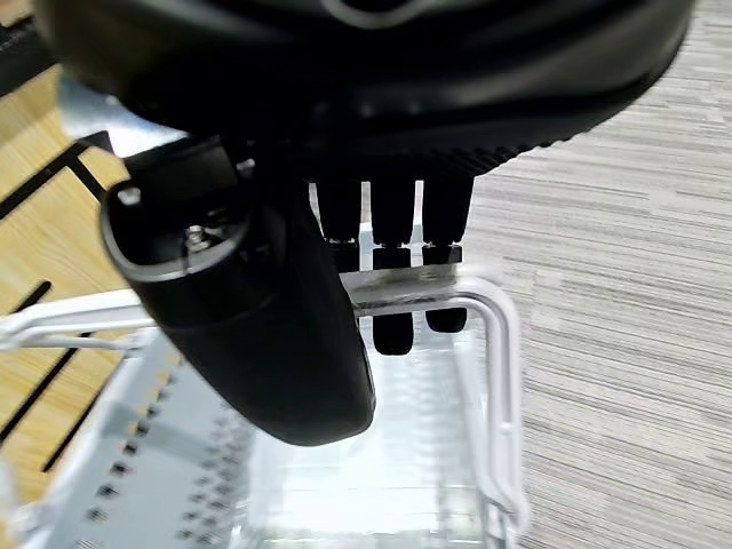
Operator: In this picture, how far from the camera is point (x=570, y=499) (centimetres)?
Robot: 54.3 centimetres.
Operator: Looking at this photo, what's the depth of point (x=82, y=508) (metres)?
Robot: 0.199 metres.
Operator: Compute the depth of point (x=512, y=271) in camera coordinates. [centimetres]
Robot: 82.6 centimetres.
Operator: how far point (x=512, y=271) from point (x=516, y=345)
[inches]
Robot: 30.3 inches.
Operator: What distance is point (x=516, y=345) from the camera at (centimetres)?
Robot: 11.9 centimetres.
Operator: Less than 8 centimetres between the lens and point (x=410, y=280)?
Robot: No.
